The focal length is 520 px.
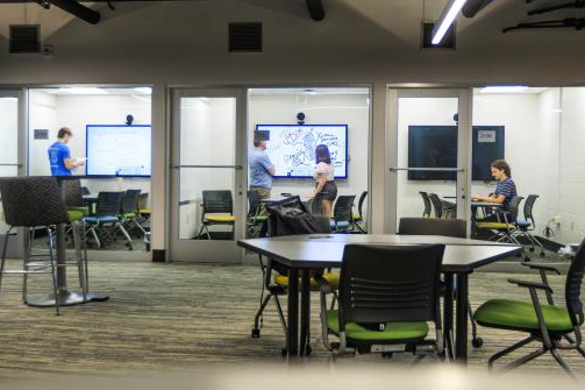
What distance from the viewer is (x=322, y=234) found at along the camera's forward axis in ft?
11.9

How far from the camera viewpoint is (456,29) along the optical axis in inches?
237

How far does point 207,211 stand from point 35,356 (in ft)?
11.6

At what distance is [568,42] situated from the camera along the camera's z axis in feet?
19.5

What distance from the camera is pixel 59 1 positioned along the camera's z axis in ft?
18.6

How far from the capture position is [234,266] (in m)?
6.36

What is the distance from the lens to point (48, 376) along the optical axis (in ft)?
9.41

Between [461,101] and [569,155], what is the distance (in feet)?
7.77

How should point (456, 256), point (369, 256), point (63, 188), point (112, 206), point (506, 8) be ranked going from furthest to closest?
point (112, 206) → point (506, 8) → point (63, 188) → point (456, 256) → point (369, 256)

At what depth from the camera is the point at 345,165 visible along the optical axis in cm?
924

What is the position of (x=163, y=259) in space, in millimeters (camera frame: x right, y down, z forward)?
(-1627, 805, 6497)

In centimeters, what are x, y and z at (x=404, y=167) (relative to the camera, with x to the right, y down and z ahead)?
(135, -34, 624)

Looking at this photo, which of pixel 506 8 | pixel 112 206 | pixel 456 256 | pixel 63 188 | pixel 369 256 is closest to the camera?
pixel 369 256

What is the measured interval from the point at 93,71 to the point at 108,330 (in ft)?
12.6

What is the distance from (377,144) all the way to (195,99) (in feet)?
7.66

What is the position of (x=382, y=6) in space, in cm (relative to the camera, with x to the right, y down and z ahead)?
(107, -225, 613)

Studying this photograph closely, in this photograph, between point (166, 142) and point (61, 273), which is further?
point (166, 142)

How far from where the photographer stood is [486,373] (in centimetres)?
49

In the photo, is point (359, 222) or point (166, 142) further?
point (359, 222)

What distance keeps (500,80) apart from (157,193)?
4.34m

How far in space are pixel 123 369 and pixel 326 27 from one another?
4.61 meters

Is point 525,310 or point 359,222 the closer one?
point 525,310

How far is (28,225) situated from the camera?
389cm
